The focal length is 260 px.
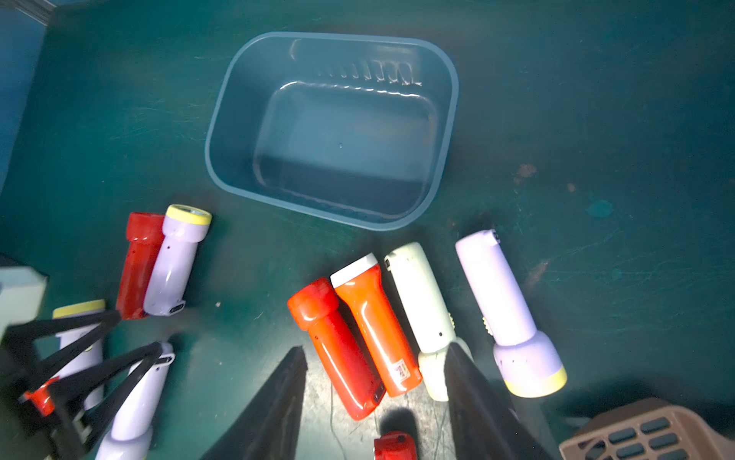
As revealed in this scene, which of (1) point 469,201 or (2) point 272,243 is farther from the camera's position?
(2) point 272,243

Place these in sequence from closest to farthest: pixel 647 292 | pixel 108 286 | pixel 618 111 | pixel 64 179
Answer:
1. pixel 647 292
2. pixel 618 111
3. pixel 108 286
4. pixel 64 179

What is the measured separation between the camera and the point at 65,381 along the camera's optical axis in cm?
19.5

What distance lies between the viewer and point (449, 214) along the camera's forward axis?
269 millimetres

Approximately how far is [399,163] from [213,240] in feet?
0.829

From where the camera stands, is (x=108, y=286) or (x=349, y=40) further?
(x=108, y=286)

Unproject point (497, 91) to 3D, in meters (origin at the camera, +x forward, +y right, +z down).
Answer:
(0.274, 0.141, -0.131)

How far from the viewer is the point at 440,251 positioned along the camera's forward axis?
26.7cm

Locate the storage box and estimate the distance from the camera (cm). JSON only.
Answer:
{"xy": [334, 131], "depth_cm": 31.3}

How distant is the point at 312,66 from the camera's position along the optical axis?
0.302 meters

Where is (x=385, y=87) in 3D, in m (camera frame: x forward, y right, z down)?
(0.302, 0.023, -0.147)

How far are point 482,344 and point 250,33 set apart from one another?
471 mm

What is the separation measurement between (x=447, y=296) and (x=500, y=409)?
0.202 metres

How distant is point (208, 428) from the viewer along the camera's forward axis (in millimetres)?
298

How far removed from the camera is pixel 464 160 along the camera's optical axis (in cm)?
27.3

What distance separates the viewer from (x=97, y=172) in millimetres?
401

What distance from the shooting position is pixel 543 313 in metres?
0.238

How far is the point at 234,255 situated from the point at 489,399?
322 millimetres
